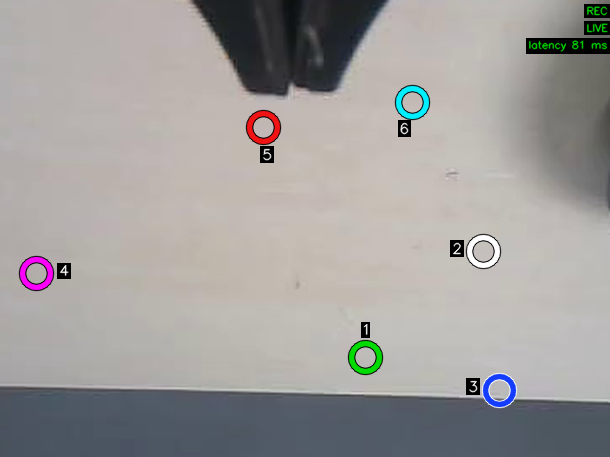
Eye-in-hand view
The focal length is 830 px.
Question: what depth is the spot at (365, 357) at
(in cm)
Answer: 58.2 cm

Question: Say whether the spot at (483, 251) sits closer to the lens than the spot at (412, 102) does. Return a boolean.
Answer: false

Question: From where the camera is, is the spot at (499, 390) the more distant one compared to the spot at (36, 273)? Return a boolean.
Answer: true

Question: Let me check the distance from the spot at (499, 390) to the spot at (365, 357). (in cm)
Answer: 12.5 cm

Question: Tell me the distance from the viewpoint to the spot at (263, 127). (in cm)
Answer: 37.9 cm

